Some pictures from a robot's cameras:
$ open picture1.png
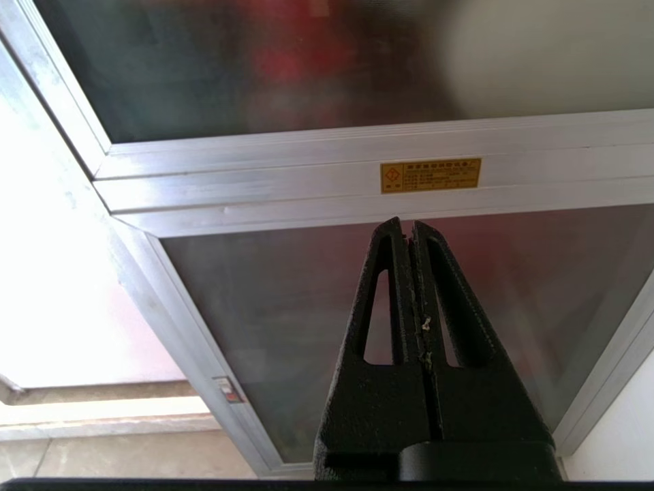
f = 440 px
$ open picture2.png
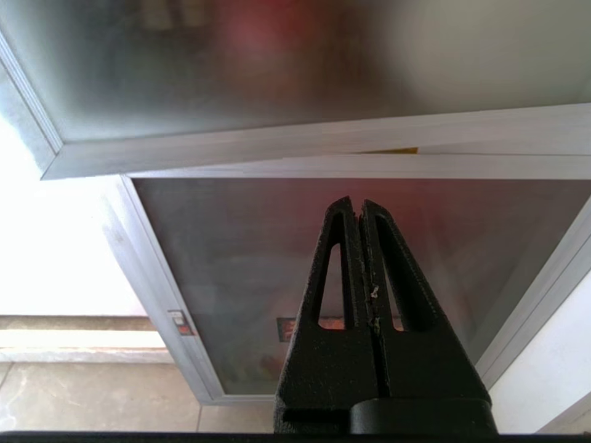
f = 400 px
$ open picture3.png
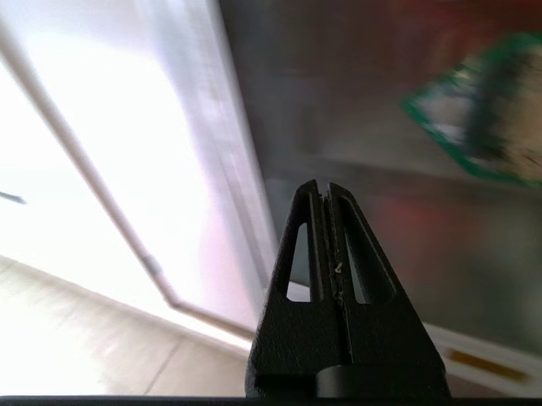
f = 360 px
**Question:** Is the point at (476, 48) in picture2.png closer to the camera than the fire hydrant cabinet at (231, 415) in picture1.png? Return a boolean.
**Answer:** true

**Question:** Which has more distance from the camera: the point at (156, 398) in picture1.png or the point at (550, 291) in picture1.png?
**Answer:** the point at (156, 398) in picture1.png

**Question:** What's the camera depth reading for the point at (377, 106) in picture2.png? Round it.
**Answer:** 15 inches

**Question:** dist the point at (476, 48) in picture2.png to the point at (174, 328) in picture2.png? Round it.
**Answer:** 23 inches

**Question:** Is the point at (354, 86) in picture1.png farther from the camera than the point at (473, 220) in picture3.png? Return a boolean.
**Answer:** true

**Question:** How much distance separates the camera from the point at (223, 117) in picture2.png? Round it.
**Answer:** 15 inches

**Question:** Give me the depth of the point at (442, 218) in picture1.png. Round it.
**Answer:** 17 inches

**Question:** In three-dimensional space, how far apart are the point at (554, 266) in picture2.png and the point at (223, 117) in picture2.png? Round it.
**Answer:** 19 inches

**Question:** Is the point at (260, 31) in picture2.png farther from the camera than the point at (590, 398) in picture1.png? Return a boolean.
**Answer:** false

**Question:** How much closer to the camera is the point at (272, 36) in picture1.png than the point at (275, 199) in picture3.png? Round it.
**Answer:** 4 inches

